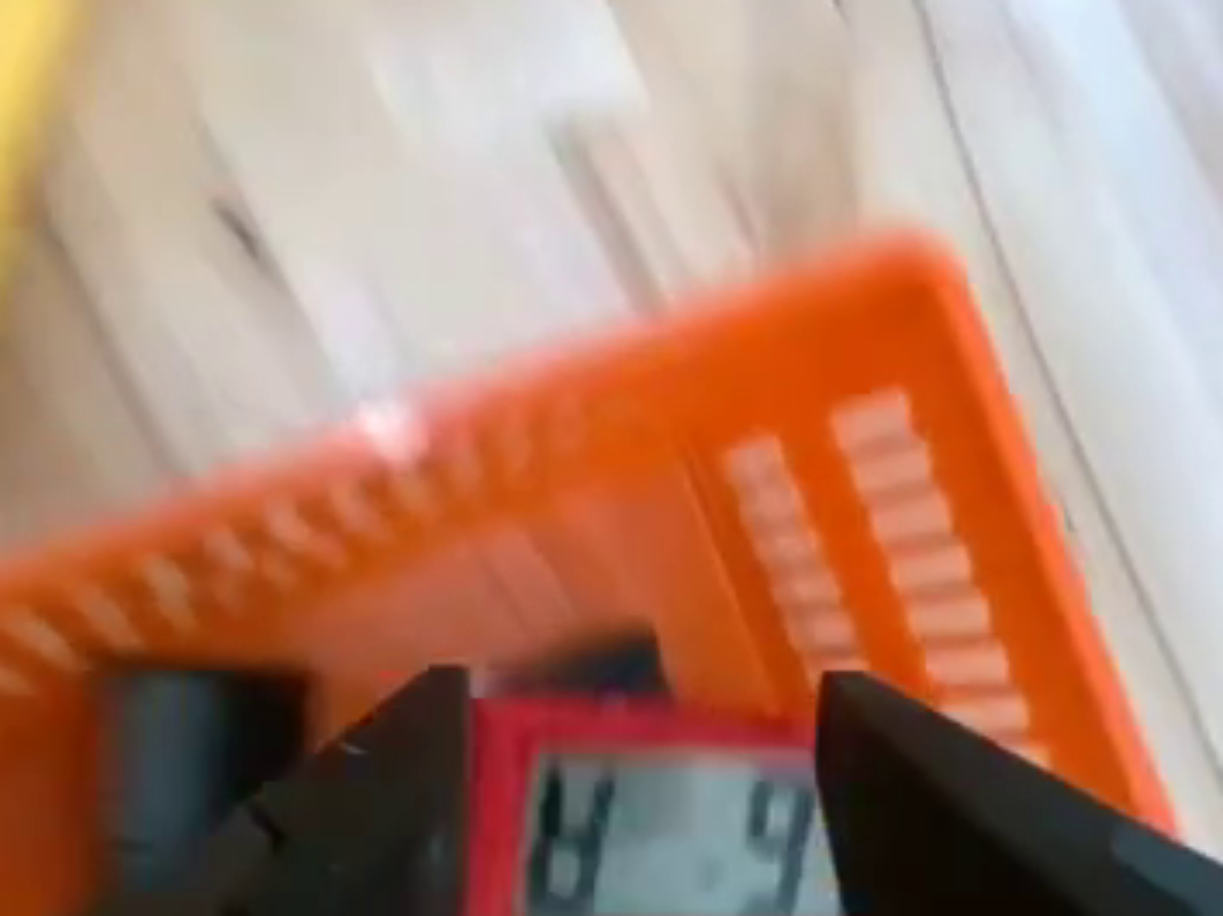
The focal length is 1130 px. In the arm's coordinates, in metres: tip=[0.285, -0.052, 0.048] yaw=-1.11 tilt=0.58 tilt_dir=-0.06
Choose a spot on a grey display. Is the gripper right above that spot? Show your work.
Grey display: at (682, 838)
Spot straight below the gripper: (543, 708)
Gap right in the picture: about 0.020 m
Gap up in the picture: about -0.016 m
Picture right, in the arm's axes = (cos(yaw), sin(yaw)) = (cos(-1.11), sin(-1.11)) = (0.445, -0.896)
Picture up, in the arm's axes = (-sin(yaw), cos(yaw)) = (0.896, 0.445)
Move = gap right * picture right + gap up * picture up = 0.020 * (0.445, -0.896) + (-0.016) * (0.896, 0.445) = (-0.005, -0.025) m
New position = tip + move = (0.285, -0.052) + (-0.005, -0.025) = (0.280, -0.077) m
Distance to move = sqrt((-0.005)^2 + (-0.025)^2) = 0.025 m
Lined up (within 0.02 m)? 0.025 >= 0.02, so no
